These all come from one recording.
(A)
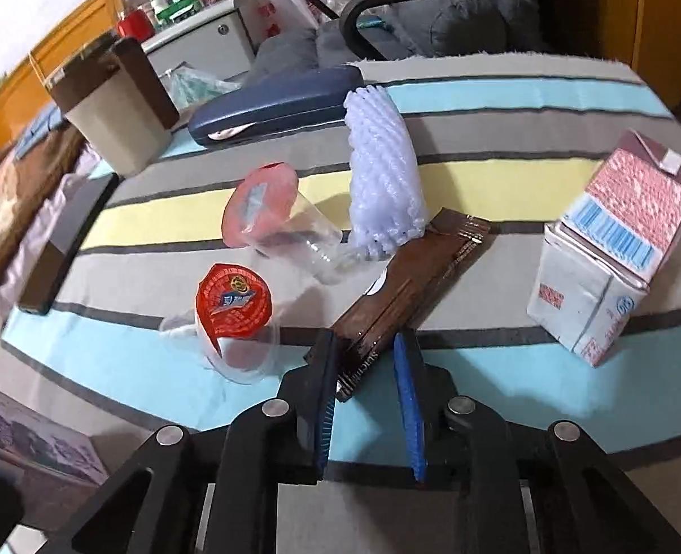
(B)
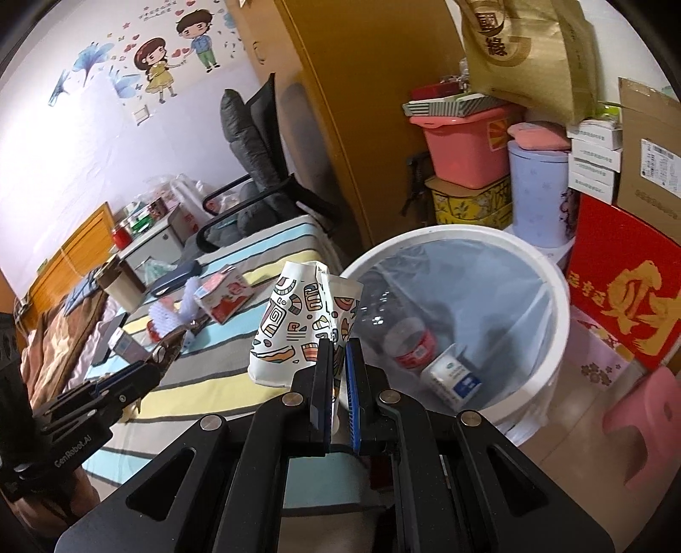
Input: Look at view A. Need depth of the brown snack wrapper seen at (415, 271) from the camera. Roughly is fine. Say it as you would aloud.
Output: Five inches
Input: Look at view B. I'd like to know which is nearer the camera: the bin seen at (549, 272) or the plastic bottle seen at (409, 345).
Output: The bin
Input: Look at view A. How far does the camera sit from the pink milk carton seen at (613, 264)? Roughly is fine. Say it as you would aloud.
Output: Three inches
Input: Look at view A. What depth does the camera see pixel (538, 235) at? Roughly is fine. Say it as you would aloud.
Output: Five inches
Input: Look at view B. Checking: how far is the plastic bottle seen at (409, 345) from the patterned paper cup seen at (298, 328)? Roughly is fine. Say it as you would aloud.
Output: Eight inches
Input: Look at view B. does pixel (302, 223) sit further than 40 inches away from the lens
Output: No
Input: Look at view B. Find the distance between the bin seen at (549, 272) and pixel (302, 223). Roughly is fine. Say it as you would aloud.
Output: Seventeen inches
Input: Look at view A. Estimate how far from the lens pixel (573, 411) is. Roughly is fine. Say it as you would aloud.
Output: Four inches
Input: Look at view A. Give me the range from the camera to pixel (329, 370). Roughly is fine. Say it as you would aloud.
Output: Four inches
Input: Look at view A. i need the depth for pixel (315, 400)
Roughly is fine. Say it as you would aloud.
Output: Three inches
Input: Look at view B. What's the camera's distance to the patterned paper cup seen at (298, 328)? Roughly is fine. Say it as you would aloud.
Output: Five inches
